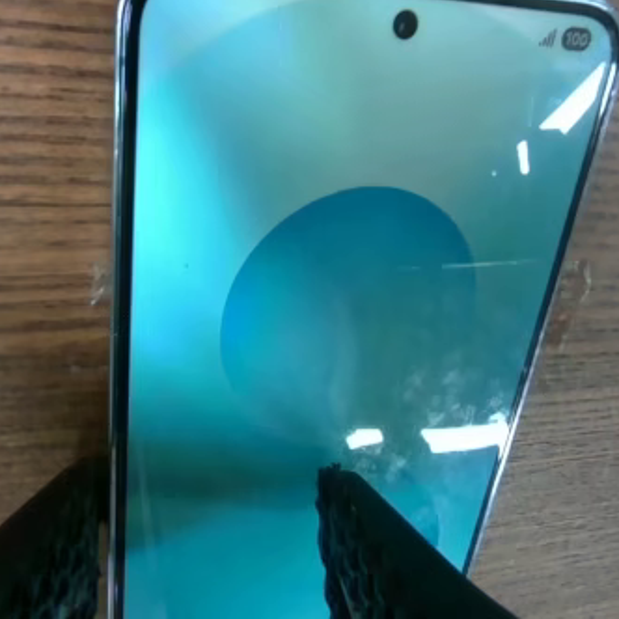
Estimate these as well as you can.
The up/down move of the end effector in its own frame that lines it up with the phone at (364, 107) is 58 mm up.
